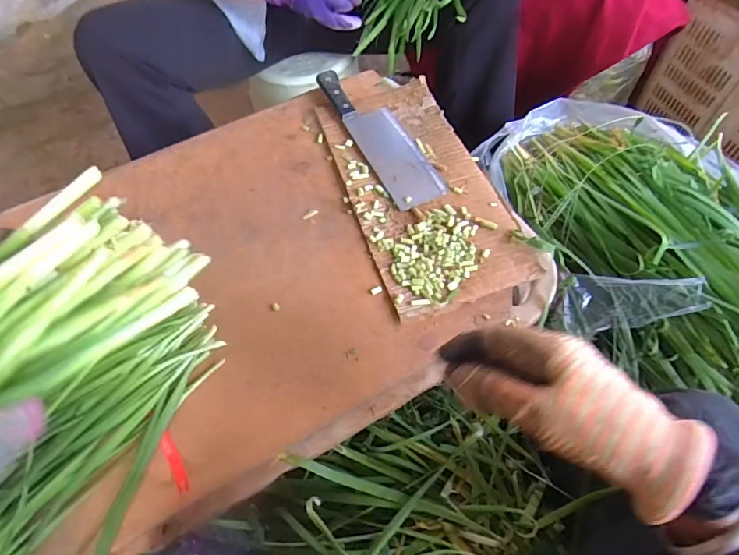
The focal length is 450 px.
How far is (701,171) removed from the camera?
0.617m

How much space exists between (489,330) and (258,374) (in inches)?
10.03

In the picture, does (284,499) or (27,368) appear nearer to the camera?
(27,368)

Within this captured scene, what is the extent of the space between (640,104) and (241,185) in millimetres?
928

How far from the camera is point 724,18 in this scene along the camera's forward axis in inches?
31.03

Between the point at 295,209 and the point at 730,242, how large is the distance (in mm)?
542

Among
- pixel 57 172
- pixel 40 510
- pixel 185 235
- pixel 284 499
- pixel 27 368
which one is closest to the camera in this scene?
pixel 27 368

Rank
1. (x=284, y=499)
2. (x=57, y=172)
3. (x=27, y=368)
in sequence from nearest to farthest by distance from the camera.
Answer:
(x=27, y=368) → (x=284, y=499) → (x=57, y=172)

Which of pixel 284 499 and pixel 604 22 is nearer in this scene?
pixel 284 499

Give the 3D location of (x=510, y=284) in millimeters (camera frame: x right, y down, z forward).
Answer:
(155, 8, 491)

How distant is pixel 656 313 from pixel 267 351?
17.39 inches

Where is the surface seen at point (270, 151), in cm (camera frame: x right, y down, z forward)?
(-13.7, -17.4, 61.8)

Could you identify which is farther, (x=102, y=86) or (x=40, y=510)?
(x=102, y=86)

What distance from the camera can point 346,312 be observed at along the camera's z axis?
0.485 meters

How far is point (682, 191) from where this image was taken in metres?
0.578

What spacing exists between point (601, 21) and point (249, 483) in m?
0.890

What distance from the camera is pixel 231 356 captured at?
0.458m

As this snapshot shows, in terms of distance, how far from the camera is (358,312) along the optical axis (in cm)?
48.5

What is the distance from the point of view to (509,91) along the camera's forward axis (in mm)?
763

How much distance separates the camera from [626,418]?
0.239m

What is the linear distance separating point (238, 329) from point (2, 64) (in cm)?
151.2

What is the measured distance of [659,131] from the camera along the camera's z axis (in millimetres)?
624

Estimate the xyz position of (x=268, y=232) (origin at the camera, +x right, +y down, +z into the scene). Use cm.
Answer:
(-12.1, -5.4, 53.7)
